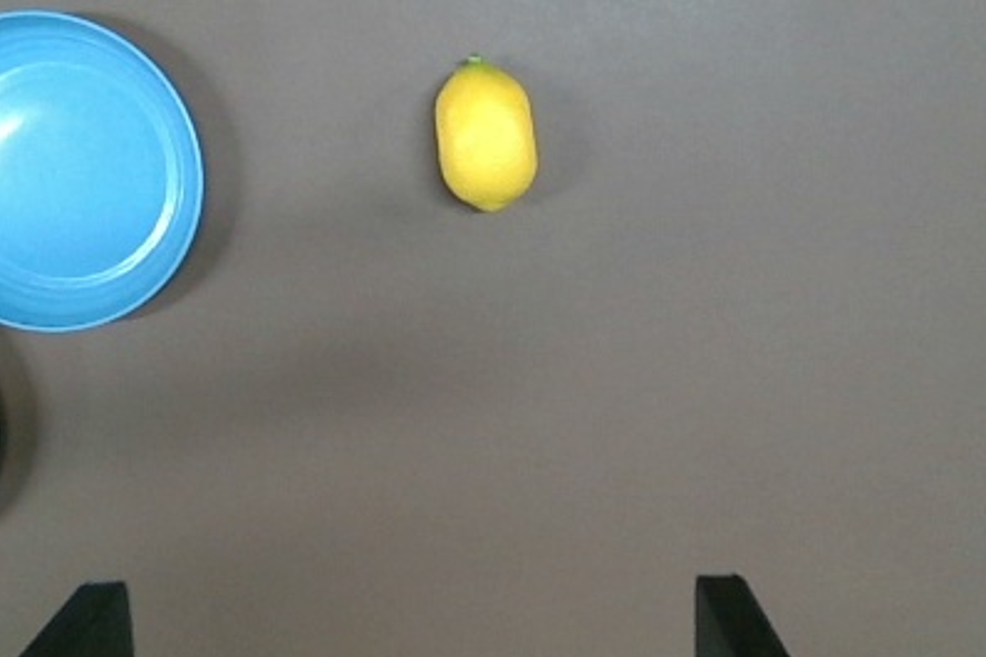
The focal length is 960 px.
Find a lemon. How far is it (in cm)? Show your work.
Pixel: (481, 102)
Endpoints: (478, 55), (493, 208)
Size in pixels = √((493 − 478)² + (208 − 55)²) = 154 px
Physical size ≈ 9.3 cm
Distance from the camera = focal length × physical size / size in pixels = 960 × 9.3 / 154 = 58.0 cm
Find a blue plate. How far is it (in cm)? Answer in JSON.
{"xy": [40, 162], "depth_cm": 60.5}
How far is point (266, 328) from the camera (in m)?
0.633
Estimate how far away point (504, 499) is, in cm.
65.4
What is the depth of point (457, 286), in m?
0.629
